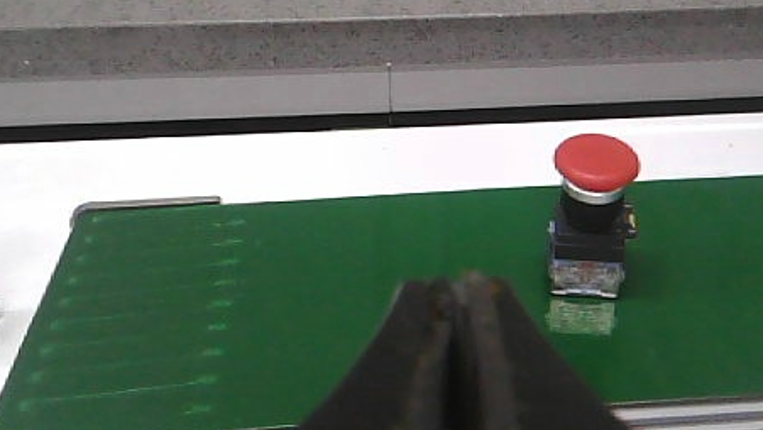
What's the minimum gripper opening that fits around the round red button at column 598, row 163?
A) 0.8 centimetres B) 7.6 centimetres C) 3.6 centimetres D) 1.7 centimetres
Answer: C)
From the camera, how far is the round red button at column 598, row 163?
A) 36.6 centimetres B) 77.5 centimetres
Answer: A)
